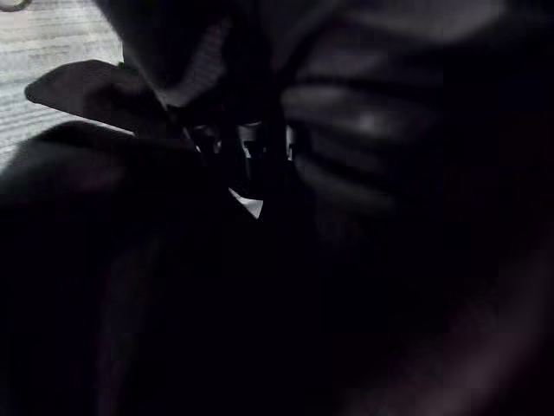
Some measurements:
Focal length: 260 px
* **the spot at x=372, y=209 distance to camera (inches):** 3.5
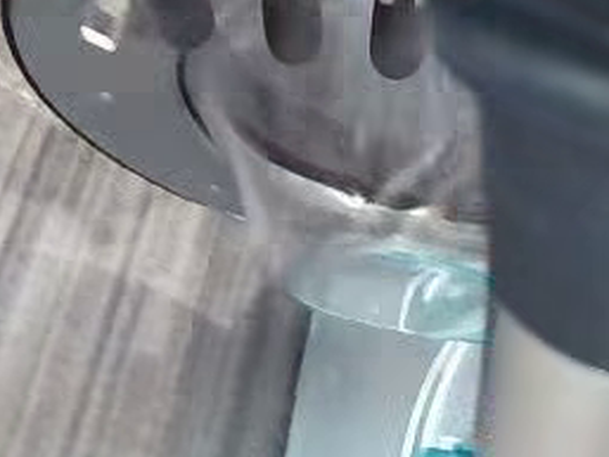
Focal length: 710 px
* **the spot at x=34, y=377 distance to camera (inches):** 23.4
